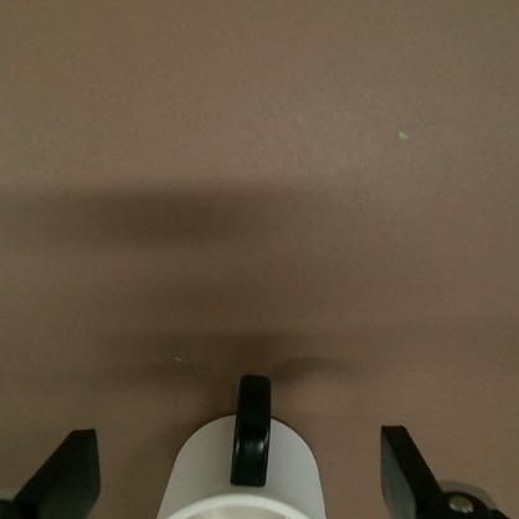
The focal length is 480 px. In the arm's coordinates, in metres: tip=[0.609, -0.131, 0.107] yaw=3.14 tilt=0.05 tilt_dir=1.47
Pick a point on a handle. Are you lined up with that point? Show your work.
Handle: pixel (252, 420)
Spot straight below the gripper: (251, 333)
Offset right in the image ≈ 0.002 m
Offset up in the image ≈ -0.025 m
Image right, in the arm's axes = (cos(yaw), sin(yaw)) = (cos(3.14), sin(3.14)) = (-1.000, 0.002)
Image up, in the arm's axes = (-sin(yaw), cos(yaw)) = (-0.002, -1.000)
Move = offset right * image right + offset up * image up = 0.002 * (-1.000, 0.002) + (-0.025) * (-0.002, -1.000) = (-0.002, 0.025) m
New position = tip + move = (0.609, -0.131) + (-0.002, 0.025) = (0.607, -0.106) m
Length of the move = sqrt((-0.002)^2 + 0.025^2) = 0.025 m
Lined up (within 0.02 m)? 0.025 >= 0.02, so no
